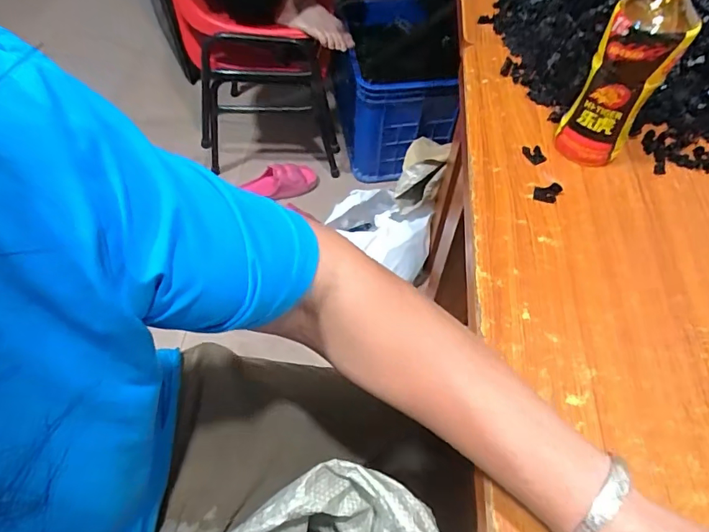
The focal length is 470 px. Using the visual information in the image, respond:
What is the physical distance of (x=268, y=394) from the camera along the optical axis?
46.5 cm

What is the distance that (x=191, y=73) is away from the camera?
67.40 inches

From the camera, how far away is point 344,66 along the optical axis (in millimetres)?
1079

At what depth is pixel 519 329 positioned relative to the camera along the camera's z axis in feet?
1.322

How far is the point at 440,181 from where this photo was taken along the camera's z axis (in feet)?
3.314

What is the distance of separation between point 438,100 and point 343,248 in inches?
36.44

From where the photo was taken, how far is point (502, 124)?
556 mm

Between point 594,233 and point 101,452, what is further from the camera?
point 594,233

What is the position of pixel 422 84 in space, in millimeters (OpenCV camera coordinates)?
(154, -415, 1073)

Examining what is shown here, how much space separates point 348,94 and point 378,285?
43.44 inches

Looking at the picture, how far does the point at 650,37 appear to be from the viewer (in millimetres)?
407

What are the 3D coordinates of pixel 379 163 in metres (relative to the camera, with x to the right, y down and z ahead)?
(0.069, -0.286, 1.309)

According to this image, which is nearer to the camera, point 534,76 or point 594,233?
point 594,233

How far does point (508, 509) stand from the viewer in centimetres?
32.3

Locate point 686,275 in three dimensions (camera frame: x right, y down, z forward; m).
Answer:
(0.307, 0.008, 0.437)

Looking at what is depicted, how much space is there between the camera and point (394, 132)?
1.223 metres

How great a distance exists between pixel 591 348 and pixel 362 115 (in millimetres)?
934

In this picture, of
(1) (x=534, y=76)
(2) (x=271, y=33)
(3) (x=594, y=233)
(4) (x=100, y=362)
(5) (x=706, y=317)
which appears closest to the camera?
(4) (x=100, y=362)

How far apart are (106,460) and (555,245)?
1.337 ft

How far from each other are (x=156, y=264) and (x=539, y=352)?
0.311 m

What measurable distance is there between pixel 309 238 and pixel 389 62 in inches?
50.43

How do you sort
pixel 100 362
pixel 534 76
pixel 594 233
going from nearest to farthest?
pixel 100 362 → pixel 594 233 → pixel 534 76

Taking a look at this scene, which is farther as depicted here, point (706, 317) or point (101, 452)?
point (706, 317)
